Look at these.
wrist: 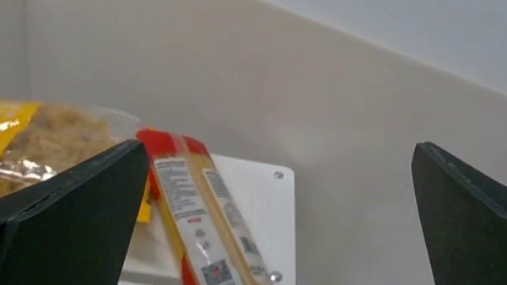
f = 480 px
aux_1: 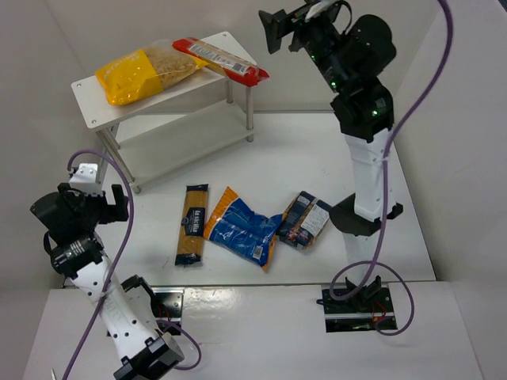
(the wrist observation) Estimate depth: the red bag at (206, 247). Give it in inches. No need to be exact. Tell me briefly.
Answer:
Roughly 17 inches.
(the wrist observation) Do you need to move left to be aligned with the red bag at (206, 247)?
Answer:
Yes.
